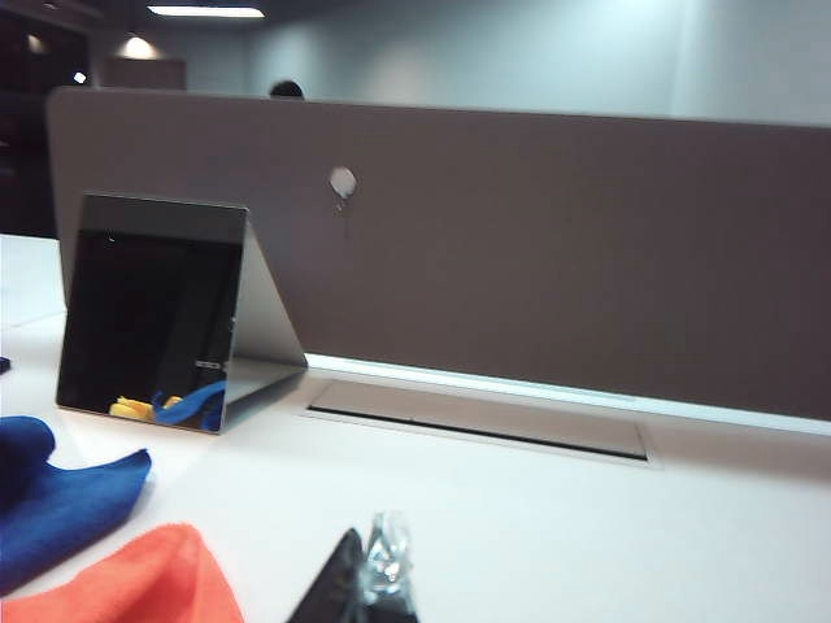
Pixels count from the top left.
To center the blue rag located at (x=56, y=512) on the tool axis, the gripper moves 0.26 metres to the left and 0.26 metres down.
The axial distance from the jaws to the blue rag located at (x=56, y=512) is 0.22 metres.
